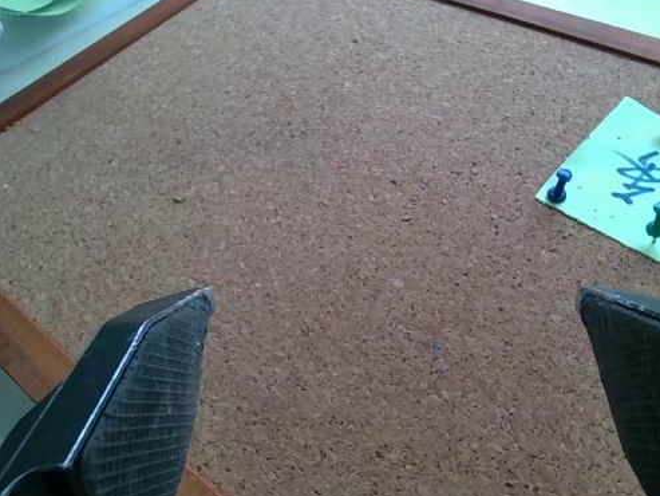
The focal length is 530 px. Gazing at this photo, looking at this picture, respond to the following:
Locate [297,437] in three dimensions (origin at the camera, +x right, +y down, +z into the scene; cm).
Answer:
(-1.0, 6.1, 16.6)

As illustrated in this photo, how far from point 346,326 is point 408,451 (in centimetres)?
4.9

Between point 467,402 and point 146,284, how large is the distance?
0.428ft

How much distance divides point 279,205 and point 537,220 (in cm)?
10.7

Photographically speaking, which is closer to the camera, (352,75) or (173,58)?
(352,75)

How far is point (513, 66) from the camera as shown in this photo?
265 mm

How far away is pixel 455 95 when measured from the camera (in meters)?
0.26

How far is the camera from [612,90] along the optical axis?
244mm

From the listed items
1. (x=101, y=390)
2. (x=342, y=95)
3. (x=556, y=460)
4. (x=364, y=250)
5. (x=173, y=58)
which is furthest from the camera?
(x=173, y=58)

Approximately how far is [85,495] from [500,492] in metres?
0.13

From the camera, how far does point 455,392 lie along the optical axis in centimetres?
16.8

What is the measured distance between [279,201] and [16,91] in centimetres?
18.2

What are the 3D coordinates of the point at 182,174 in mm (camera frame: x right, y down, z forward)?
(-68, -34, 247)

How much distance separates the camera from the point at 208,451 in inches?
6.58

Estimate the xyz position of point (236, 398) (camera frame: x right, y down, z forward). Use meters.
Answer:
(-0.031, 0.051, 0.177)

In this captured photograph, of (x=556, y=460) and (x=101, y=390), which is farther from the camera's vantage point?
(x=556, y=460)

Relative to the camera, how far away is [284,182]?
236mm

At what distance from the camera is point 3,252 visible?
0.23 meters

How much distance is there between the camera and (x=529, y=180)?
0.715 ft

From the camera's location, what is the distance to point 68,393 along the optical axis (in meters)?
0.06

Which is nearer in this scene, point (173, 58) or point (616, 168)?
point (616, 168)

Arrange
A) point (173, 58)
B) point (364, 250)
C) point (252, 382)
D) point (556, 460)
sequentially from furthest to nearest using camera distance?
1. point (173, 58)
2. point (364, 250)
3. point (252, 382)
4. point (556, 460)
